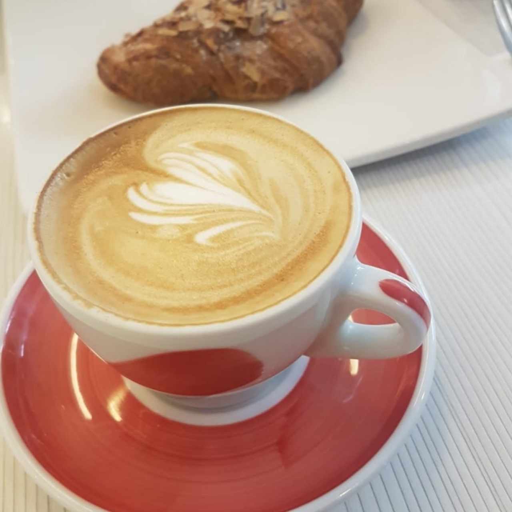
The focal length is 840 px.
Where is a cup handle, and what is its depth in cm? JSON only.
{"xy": [379, 300], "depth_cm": 25.7}
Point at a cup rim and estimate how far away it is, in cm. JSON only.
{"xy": [211, 326], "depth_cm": 23.9}
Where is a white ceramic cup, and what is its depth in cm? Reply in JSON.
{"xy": [261, 329], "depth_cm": 24.3}
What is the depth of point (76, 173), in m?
0.285
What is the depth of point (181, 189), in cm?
28.4
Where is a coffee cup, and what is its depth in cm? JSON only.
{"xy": [221, 237], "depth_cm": 26.7}
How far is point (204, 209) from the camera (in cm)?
27.6
